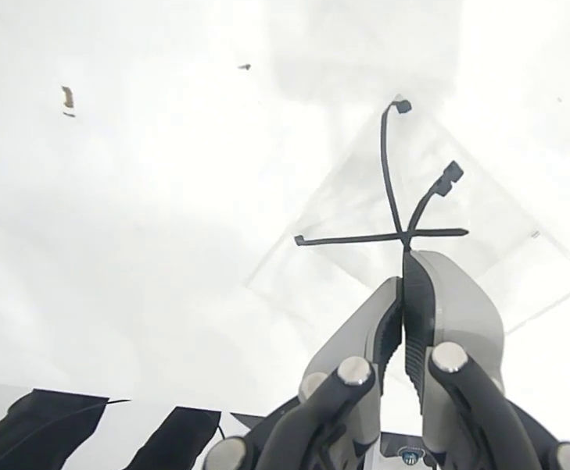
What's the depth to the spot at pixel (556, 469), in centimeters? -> The depth is 5.0 centimeters.
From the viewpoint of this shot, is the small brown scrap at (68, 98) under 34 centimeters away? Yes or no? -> Yes.
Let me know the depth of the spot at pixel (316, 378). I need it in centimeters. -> 8.4 centimeters from the camera.
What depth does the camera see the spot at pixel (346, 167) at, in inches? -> Approximately 6.0 inches.
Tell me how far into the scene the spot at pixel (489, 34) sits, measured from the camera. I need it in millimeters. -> It's about 111 millimeters away.
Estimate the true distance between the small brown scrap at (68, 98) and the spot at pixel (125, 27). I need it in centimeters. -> It comes to 4.2 centimeters.
